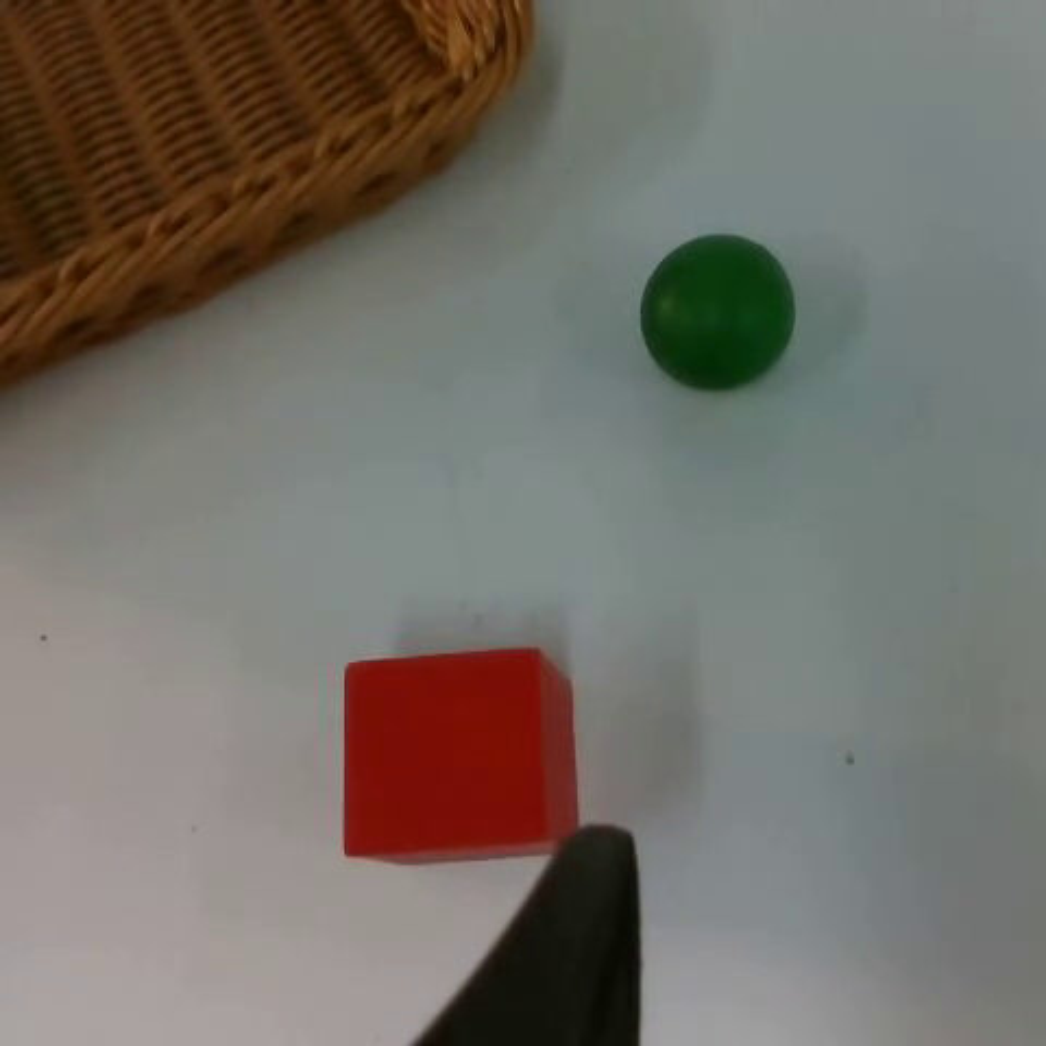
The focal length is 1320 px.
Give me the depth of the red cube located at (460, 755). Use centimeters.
Estimated at 31.7 centimeters.
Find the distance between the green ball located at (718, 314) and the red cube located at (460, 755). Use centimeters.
~13.6 centimeters
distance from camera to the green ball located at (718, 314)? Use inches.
14.1 inches.
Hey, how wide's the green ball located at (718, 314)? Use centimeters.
It measures about 4.2 centimeters.
